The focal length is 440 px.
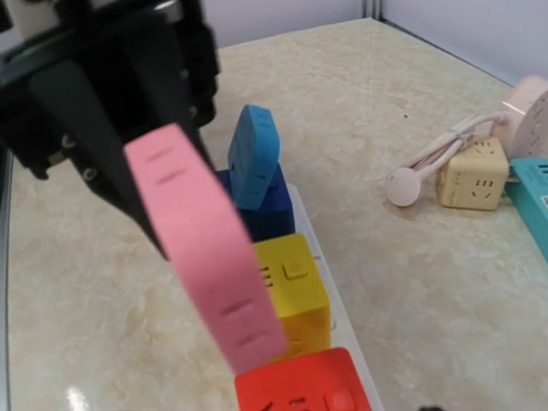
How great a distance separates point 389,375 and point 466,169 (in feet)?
0.651

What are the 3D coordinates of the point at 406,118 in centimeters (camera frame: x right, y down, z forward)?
(17.5, -11.2, 54.1)

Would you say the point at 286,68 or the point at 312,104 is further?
the point at 286,68

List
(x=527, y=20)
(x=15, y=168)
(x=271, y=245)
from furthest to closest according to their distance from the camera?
(x=527, y=20)
(x=15, y=168)
(x=271, y=245)

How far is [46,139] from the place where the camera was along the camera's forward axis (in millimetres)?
171

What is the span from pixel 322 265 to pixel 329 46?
20.90 inches

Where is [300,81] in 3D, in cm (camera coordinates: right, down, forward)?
(4.5, -18.5, 63.8)

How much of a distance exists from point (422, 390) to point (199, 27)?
0.263m

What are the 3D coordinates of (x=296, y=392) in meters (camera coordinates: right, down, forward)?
(0.012, 0.086, 0.193)

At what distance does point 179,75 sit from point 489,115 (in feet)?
1.109

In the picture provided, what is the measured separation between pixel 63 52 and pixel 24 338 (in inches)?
10.88

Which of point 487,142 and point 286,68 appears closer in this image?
point 487,142

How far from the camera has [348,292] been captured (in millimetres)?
346

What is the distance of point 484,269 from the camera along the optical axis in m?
0.351

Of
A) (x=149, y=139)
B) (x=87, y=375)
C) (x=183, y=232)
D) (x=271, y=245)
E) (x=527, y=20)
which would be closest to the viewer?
(x=183, y=232)

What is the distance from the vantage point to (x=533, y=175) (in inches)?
15.39

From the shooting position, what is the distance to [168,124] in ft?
0.470

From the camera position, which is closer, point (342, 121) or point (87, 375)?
point (87, 375)

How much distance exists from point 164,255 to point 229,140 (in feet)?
1.316

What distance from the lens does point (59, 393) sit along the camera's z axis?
0.289 metres

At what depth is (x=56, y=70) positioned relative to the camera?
0.471 ft

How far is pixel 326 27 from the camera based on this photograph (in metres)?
0.824

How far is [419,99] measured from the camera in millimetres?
578
